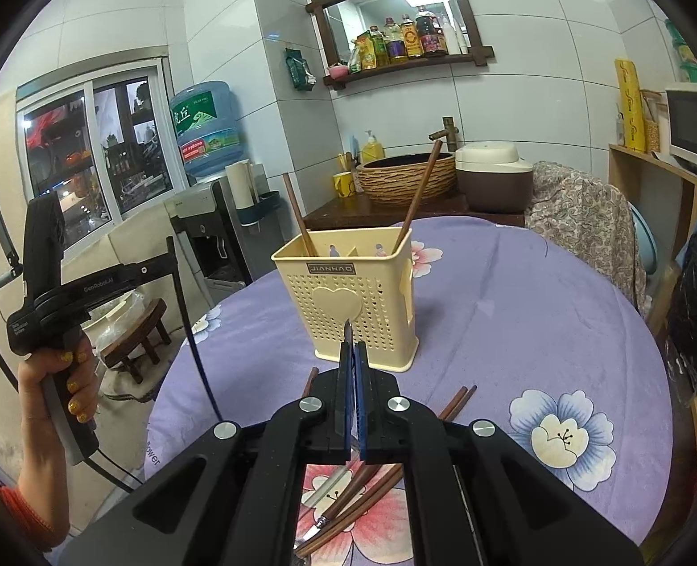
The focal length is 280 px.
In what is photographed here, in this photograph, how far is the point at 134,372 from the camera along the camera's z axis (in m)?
0.515

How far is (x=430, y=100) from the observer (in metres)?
0.941

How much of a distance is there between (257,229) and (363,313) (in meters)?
0.819

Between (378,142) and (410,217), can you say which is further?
(378,142)

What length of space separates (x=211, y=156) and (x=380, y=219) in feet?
2.213

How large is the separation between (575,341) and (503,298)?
134mm

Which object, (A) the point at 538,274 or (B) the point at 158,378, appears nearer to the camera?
(A) the point at 538,274

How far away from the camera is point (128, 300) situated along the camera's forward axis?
555mm

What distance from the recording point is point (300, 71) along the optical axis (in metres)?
0.848

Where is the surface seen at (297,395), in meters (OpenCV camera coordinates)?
(-0.063, 0.137, 0.311)

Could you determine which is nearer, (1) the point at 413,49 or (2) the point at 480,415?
(2) the point at 480,415

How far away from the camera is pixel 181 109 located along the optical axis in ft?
2.411

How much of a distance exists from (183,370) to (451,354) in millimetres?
415

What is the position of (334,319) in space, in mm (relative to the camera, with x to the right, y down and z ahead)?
(-15, 41, 305)

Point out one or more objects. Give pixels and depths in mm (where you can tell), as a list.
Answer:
- wooden stool (137, 336): 511 mm
- knife (351, 497): 189 mm
- cream perforated utensil holder (353, 296): 271 mm
- thin metal utensil handle (348, 330)

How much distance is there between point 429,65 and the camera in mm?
848

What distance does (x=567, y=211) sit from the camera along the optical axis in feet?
1.793

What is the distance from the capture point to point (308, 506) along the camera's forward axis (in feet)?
0.615
